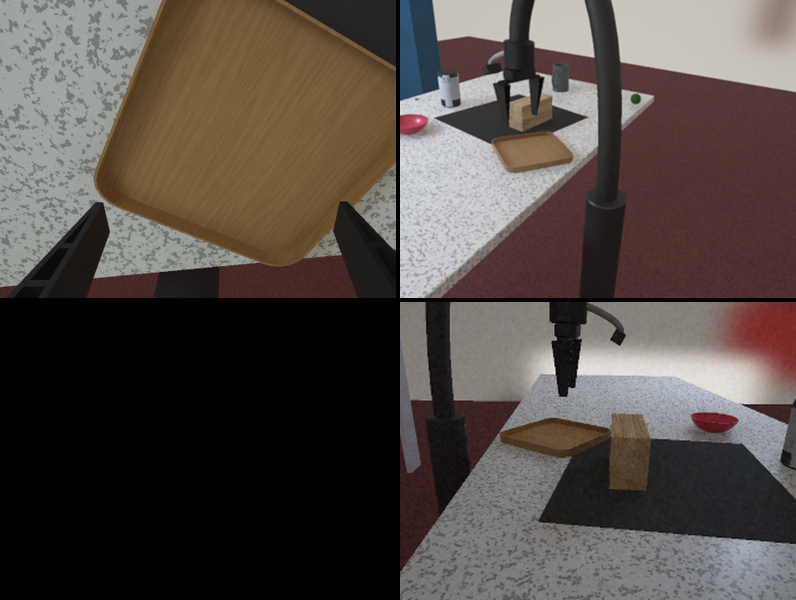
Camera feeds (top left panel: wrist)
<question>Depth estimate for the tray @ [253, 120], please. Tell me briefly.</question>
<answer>About 9 inches.</answer>
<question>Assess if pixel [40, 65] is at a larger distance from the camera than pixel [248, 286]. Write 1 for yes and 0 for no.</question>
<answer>0</answer>
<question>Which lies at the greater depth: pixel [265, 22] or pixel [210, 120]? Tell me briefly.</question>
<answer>That's pixel [210, 120].</answer>
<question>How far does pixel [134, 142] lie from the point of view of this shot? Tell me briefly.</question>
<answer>It's 9 inches away.</answer>
